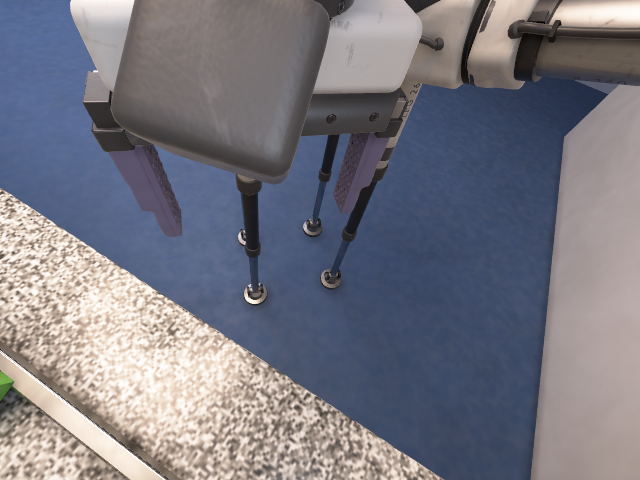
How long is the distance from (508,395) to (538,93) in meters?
2.643

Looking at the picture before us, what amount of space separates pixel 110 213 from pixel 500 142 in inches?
96.32

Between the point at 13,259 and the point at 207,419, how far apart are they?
9.69 inches

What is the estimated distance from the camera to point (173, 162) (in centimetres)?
154.5

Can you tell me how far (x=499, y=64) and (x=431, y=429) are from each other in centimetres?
120.9

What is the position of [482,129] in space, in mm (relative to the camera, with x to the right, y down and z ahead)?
(1195, -812, 2148)

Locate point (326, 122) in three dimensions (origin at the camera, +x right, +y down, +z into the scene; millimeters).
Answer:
(3, -52, 129)

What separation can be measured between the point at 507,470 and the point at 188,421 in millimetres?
1307

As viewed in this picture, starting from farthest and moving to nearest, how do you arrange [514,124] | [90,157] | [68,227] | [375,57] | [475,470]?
[514,124] → [90,157] → [68,227] → [475,470] → [375,57]

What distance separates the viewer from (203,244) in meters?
1.324

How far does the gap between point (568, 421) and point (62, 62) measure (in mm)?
3135

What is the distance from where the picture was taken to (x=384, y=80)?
0.387ft

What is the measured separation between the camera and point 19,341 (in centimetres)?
25.0

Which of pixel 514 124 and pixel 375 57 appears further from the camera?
pixel 514 124

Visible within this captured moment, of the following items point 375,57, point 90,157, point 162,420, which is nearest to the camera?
point 375,57

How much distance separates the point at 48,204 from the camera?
1310mm

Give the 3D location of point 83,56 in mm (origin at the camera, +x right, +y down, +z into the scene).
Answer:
(-1528, -1186, 1888)

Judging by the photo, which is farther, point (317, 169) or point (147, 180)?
point (317, 169)

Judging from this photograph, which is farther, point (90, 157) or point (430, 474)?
point (90, 157)

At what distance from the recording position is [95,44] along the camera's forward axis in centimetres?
8.3

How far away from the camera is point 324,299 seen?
50.18 inches

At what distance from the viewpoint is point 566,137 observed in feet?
7.281

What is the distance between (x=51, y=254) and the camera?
0.958ft
